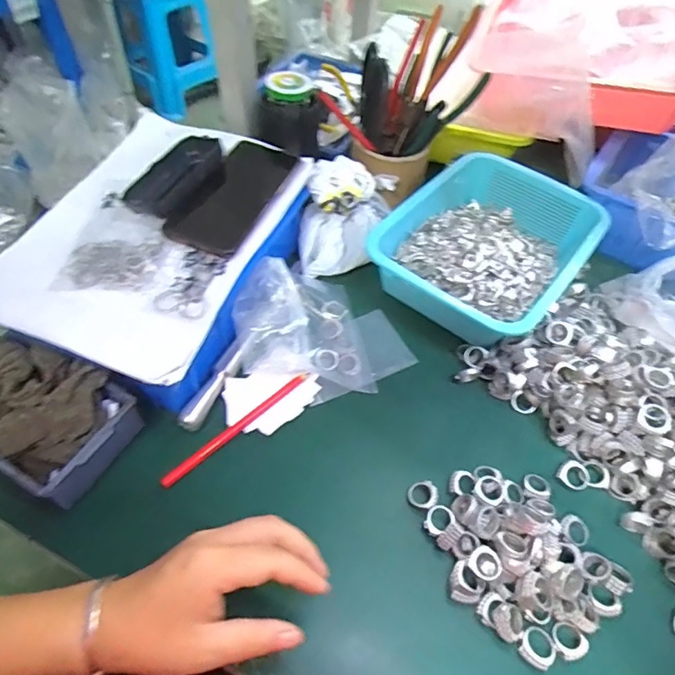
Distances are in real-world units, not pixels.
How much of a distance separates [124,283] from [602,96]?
600 millimetres

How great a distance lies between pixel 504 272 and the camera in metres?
0.48

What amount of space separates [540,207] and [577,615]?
1.499 ft

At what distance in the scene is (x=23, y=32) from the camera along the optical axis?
1.49 metres

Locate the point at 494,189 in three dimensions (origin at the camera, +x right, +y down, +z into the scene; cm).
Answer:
(20.5, -19.4, 62.3)

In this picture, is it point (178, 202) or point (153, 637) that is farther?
point (178, 202)

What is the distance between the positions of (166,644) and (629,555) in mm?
360

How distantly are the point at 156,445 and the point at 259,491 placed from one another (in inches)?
4.02

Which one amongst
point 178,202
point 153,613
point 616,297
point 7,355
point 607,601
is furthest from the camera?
point 616,297

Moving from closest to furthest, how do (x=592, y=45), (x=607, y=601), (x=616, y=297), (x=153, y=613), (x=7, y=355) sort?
(x=153, y=613) → (x=607, y=601) → (x=7, y=355) → (x=616, y=297) → (x=592, y=45)

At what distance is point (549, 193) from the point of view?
1.954 feet

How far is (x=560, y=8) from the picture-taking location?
2.216ft

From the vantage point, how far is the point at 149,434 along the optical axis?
1.406 ft

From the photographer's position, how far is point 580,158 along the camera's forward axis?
586 millimetres

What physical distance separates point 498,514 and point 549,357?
0.532 ft

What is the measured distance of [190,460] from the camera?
0.41m

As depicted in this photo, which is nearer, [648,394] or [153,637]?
[153,637]

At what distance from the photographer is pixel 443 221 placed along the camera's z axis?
547 mm

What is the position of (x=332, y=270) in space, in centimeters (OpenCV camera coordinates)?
(-0.6, -7.8, 54.8)

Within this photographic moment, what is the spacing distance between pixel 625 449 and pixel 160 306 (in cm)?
41.5

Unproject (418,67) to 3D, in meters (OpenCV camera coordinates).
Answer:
(0.098, -0.327, 0.575)

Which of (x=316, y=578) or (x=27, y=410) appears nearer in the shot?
(x=316, y=578)

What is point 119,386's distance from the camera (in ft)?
1.31
